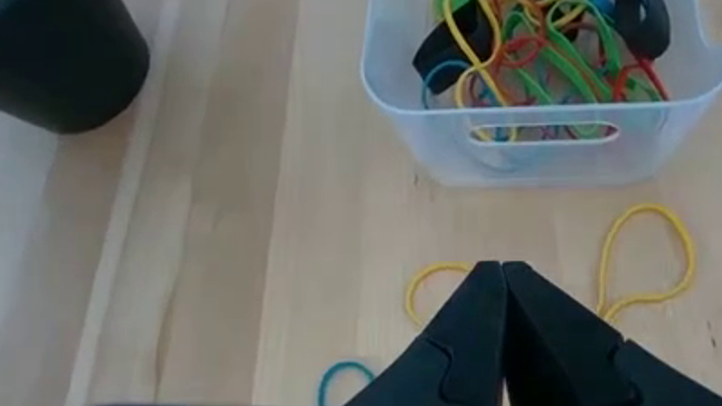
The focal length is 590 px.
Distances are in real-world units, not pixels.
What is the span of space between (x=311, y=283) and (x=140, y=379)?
9.2cm

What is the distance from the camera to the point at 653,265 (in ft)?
0.81

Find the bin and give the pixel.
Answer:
(550, 127)

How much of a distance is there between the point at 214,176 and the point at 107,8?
0.348 feet

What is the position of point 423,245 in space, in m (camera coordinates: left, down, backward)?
(-0.031, 0.020, -0.281)

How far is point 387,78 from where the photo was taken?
0.886 ft

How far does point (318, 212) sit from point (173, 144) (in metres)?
0.10

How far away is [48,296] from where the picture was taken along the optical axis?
32.5 cm

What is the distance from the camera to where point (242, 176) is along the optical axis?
32.4 cm

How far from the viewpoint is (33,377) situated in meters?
0.31

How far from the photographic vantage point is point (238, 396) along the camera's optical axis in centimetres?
27.6

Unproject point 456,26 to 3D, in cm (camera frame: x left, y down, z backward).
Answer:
(-4.9, -9.1, -29.7)

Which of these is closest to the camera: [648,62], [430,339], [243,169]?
[430,339]

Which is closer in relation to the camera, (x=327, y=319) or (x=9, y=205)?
(x=327, y=319)

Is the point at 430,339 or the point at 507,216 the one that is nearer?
the point at 430,339

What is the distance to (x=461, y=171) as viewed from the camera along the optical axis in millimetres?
273

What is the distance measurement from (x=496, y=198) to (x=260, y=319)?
12.7 centimetres

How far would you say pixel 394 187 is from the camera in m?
0.30
